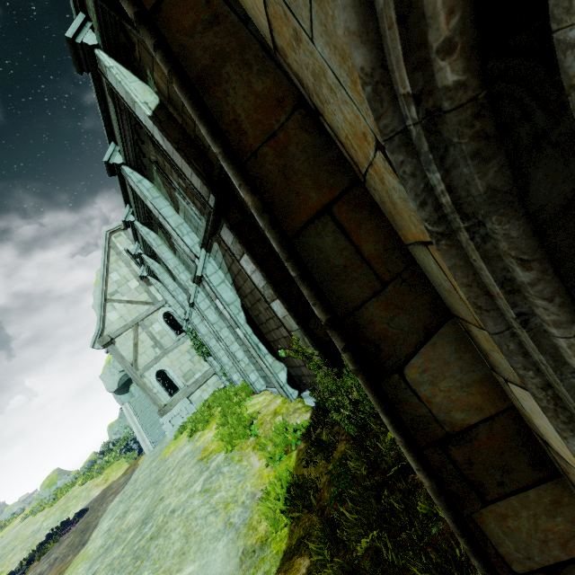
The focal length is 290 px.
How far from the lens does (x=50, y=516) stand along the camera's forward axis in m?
21.8

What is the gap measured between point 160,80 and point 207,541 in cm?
930

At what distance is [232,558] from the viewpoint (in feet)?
16.7

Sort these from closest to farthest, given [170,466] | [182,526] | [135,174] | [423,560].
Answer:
[423,560] → [182,526] → [135,174] → [170,466]

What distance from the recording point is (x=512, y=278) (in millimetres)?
785

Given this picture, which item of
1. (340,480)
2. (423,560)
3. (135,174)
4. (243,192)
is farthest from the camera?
(135,174)

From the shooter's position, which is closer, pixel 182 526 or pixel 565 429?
pixel 565 429

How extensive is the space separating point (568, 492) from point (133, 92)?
8.24 m

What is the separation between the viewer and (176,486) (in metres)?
8.95

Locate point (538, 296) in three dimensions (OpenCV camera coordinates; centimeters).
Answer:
(61, 2, 70)

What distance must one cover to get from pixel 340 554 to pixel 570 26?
201 inches

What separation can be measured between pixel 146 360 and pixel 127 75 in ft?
53.3

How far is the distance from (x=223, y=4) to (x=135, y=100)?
219 inches

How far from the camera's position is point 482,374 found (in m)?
1.70

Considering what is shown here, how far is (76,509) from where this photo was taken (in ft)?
68.4

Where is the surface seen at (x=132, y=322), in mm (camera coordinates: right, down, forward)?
(-9939, 2276, 18438)

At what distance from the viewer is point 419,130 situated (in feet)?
2.25

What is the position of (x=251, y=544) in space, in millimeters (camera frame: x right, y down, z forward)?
(-643, 4534, 5082)

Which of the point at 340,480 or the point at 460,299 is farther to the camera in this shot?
the point at 340,480

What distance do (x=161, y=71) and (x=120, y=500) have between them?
17788 millimetres

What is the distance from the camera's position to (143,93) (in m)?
5.97

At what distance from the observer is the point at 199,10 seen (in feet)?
5.37

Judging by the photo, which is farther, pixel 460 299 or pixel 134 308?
pixel 134 308
